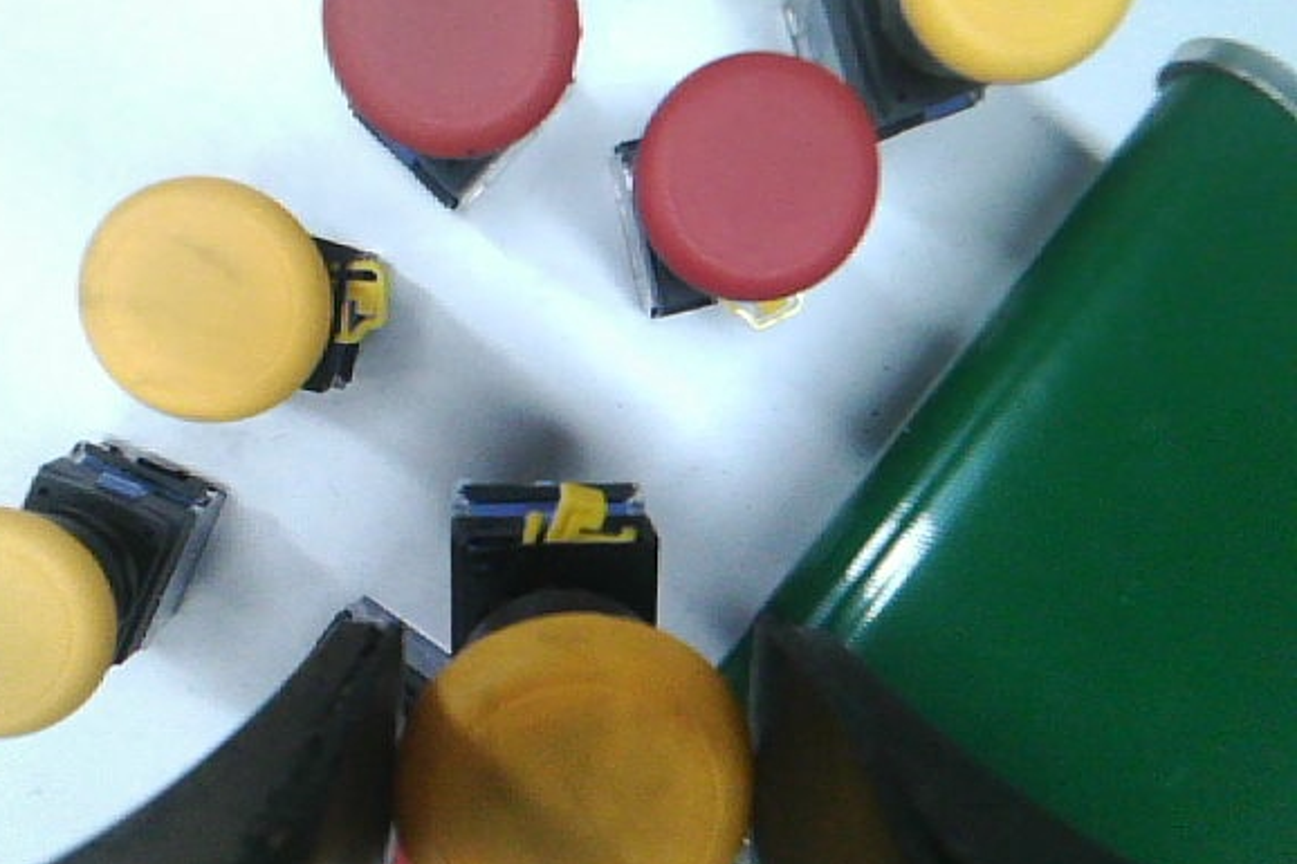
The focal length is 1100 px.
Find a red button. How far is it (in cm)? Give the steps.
Location: (755, 171)
Edges: (756, 54), (756, 299)
Apparent size = 299 - 54 = 245 px
Real size ≈ 3.7 cm
Depth = focal length × real size / apparent size = 1100 × 3.7 / 245 = 16.6 cm
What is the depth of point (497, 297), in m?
0.246
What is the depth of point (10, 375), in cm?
24.1
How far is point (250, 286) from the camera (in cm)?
17.1
